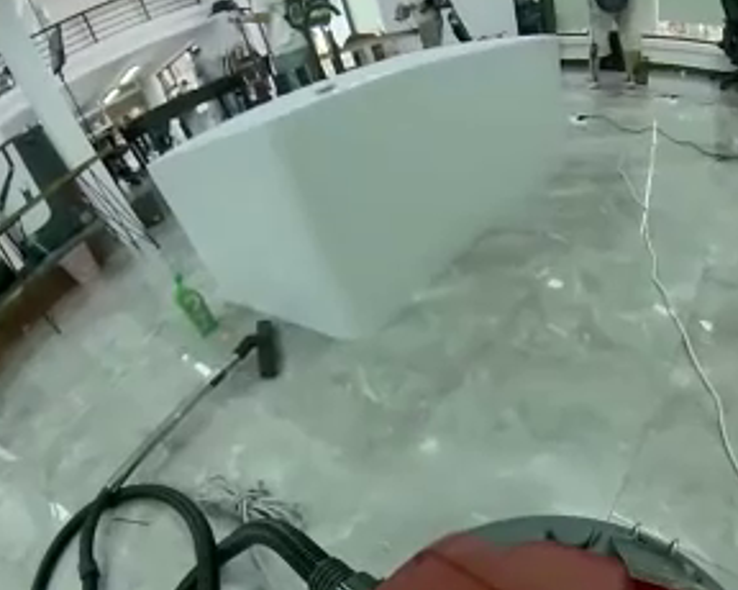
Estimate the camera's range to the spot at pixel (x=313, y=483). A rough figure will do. Its depth is about 0.72 meters.
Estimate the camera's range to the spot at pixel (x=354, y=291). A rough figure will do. Its depth is about 1.00 meters.
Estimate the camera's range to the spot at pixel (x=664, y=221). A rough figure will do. Its depth is about 1.16 meters.
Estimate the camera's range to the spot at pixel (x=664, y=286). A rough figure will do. Its depth is about 0.90 meters.
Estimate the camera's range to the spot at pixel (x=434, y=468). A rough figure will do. Its depth is about 0.66 meters.
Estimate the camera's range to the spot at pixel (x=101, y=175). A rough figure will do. Its depth is about 2.94 meters.
